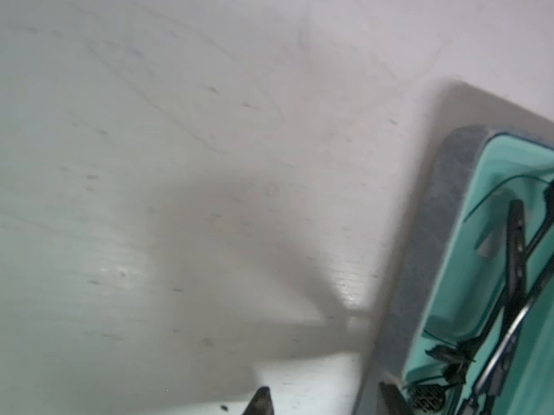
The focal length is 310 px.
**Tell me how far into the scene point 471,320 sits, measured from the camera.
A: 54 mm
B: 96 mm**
B

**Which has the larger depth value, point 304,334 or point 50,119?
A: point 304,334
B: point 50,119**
A

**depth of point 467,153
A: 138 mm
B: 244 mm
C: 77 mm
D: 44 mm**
C

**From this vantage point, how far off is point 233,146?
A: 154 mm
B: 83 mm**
B

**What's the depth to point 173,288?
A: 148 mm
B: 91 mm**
B

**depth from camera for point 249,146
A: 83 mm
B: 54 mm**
A

